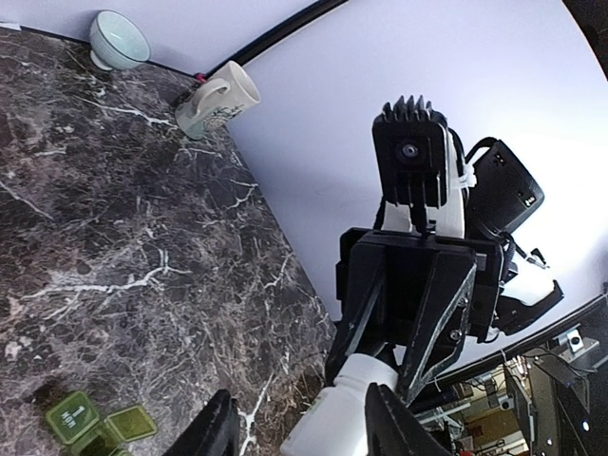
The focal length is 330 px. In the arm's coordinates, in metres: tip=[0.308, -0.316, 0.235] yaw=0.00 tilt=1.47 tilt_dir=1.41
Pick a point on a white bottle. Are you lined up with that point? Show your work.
White bottle: pixel (330, 429)
Where the gripper would land if lowered straight down: (63, 436)
Offset right in the image ~ 0.017 m
Offset up in the image ~ -0.004 m
Image right, in the arm's axes = (cos(yaw), sin(yaw)) = (cos(0.00), sin(0.00)) = (1.000, 0.000)
Image up, in the arm's axes = (-sin(yaw), cos(yaw)) = (0.000, 1.000)
Move = offset right * image right + offset up * image up = 0.017 * (1.000, 0.000) + (-0.004) * (0.000, 1.000) = (0.017, -0.004) m
Target = tip + move = (0.308, -0.316) + (0.017, -0.004) = (0.325, -0.320) m
Length of the move = sqrt(0.017**2 + (-0.004)**2) = 0.017 m
Lined up (within 0.02 m)? 0.017 < 0.02, so yes
